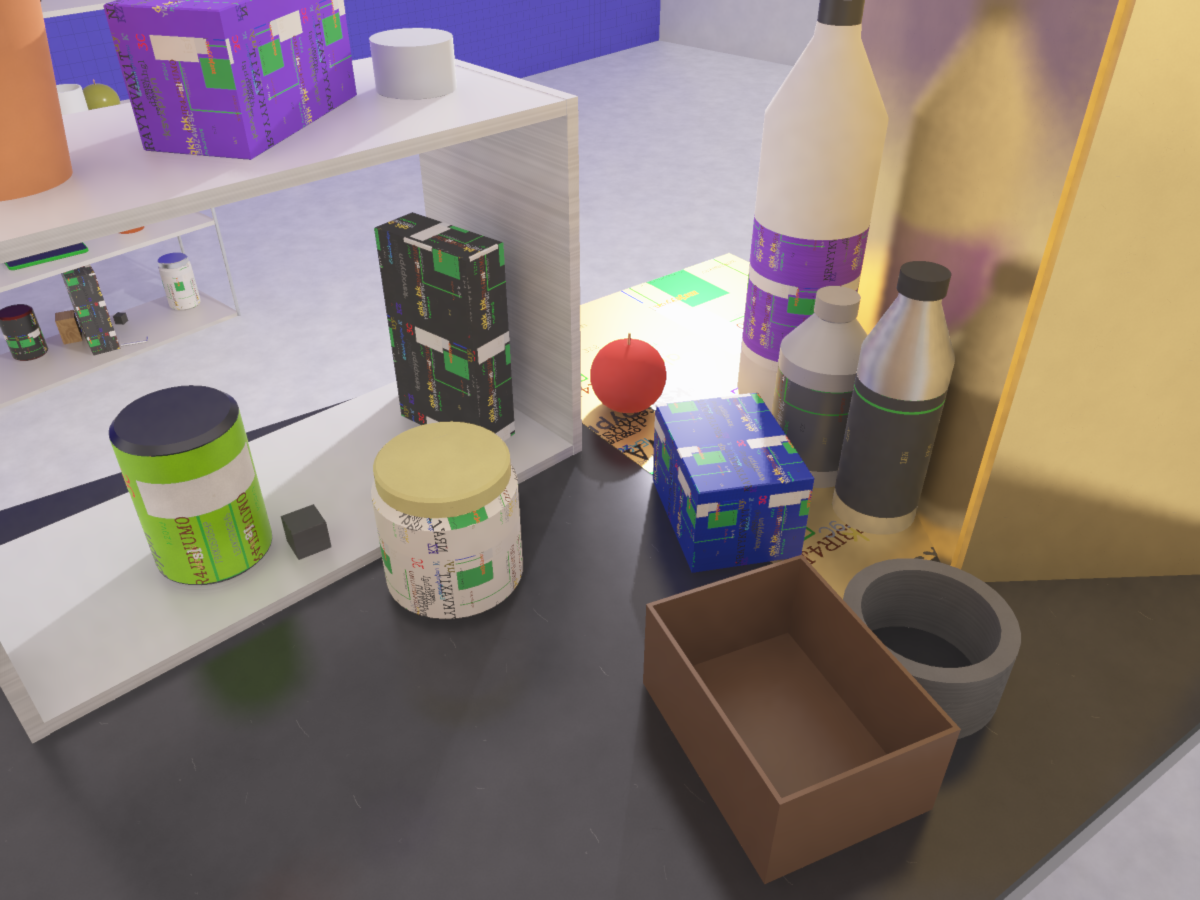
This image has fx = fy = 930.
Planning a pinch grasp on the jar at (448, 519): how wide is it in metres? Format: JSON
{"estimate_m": 0.086}

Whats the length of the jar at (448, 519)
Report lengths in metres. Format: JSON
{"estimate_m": 0.122}

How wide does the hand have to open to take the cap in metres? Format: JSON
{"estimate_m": 0.049}

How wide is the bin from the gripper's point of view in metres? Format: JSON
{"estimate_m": 0.118}

